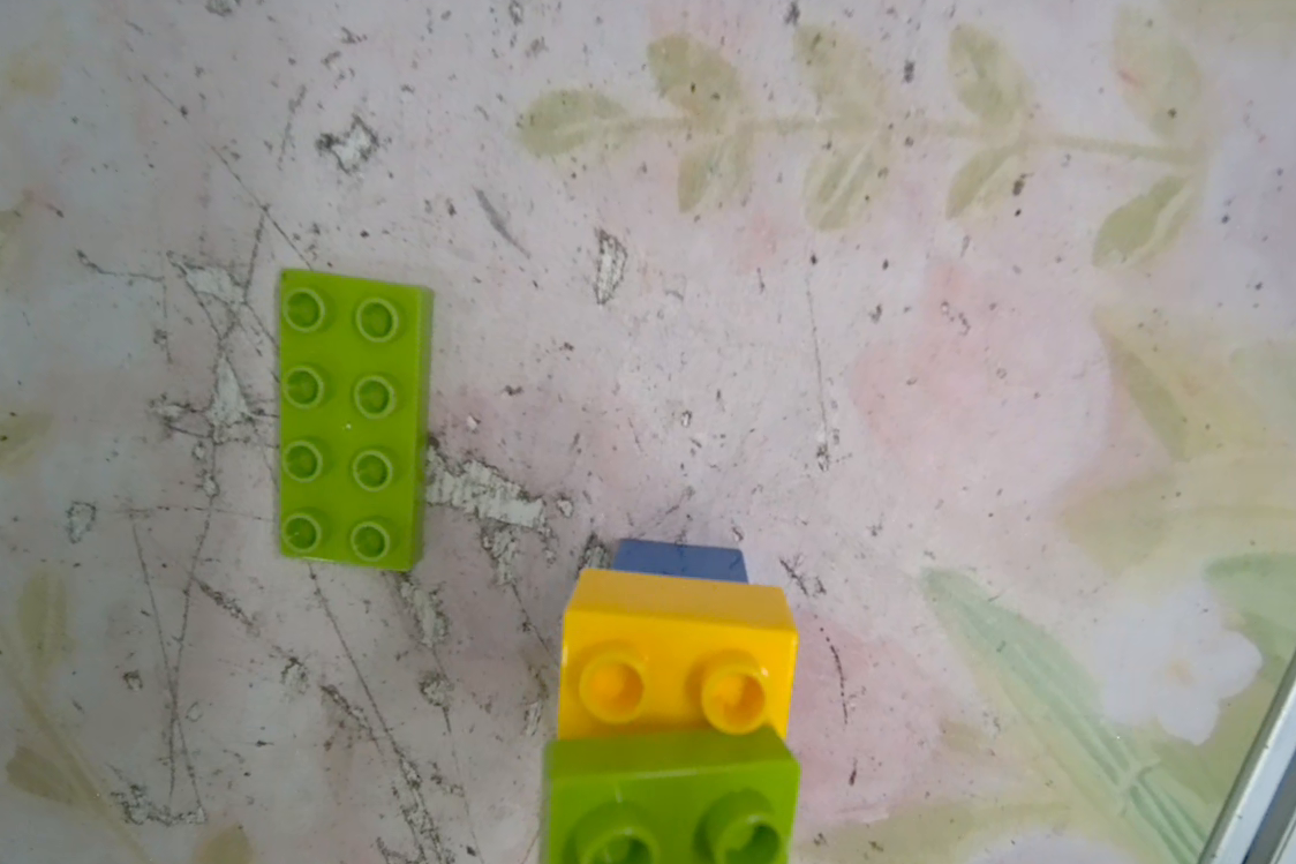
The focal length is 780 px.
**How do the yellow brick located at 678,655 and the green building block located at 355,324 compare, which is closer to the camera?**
the yellow brick

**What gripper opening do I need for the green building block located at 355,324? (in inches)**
1.3 inches

